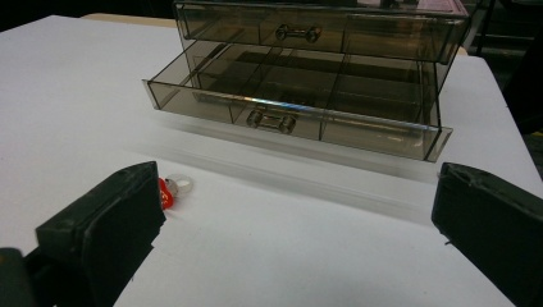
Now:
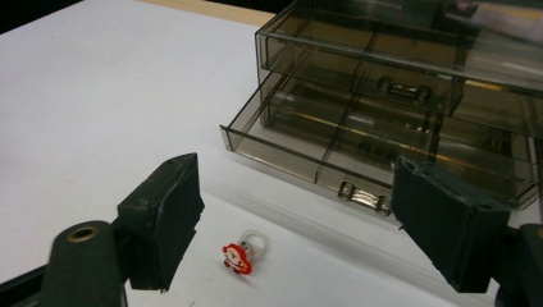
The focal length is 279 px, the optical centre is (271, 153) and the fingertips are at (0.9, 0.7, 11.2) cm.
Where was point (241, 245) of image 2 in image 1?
[164, 181]
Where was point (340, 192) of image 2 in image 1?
[247, 119]
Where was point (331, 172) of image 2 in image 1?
[242, 107]
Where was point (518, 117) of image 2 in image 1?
[408, 44]
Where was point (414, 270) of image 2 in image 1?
[327, 189]
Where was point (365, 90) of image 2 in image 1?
[270, 40]
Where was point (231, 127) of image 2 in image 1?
[154, 80]
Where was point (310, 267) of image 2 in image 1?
[232, 198]
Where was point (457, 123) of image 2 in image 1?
[361, 61]
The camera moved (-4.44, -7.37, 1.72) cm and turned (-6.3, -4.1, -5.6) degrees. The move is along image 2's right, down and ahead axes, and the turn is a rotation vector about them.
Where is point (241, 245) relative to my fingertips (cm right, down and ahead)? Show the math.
In image 1: (164, 181)
Lens distortion: small
With the camera's turn undone = (164, 181) rotated by (6.3, 4.1, 5.6) degrees = (186, 141)
Shift in y = 141 − 245 = -104 px
Pixels from centre = 141 − 153 = -12 px
Depth = (focal length × move down − pixels from centre × move ahead) ÷ shift = (279 × (-7.37) − (-12) × 1.72) ÷ (-104) = (-2056.23 − (-20.64)) ÷ (-104) = -2035.59 ÷ (-104) = 19.6 cm
Right of the camera = (x − centre x) × depth ÷ focal length = (241 − 271) × 19.6 ÷ 279 = -2.1 cm
Down from the camera = (y − centre y) × depth ÷ focal length = (245 − 153) × 19.6 ÷ 279 = 6.5 cm
Offset = (right, down, depth) − fingertips = (-2.1, 6.5, 19.6) − (0.9, 0.7, 11.2) = (-3.0, 5.8, 8.4) cm
If I closed now, would that point be between the fingertips? no
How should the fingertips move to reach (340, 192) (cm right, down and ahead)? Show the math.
In image 1: (247, 119)
Lens distortion: small
With the camera's turn undone = (247, 119) rotated by (6.3, 4.1, 5.6) degrees = (272, 86)
Shift in y = 86 − 192 = -106 px
Pixels from centre = 86 − 153 = -67 px
Depth = (focal length × move down − pixels from centre × move ahead) ÷ shift = (279 × (-7.37) − (-67) × 1.72) ÷ (-106) = (-2056.23 − (-115.24)) ÷ (-106) = -1940.99 ÷ (-106) = 18.3 cm
Right of the camera = (x − centre x) × depth ÷ focal length = (340 − 271) × 18.3 ÷ 279 = 4.5 cm
Down from the camera = (y − centre y) × depth ÷ focal length = (192 − 153) × 18.3 ÷ 279 = 2.6 cm
Offset = (right, down, depth) − fingertips = (4.5, 2.6, 18.3) − (0.9, 0.7, 11.2) = (3.6, 1.9, 7.1) cm
If I closed now, would that point be between the fingertips? no
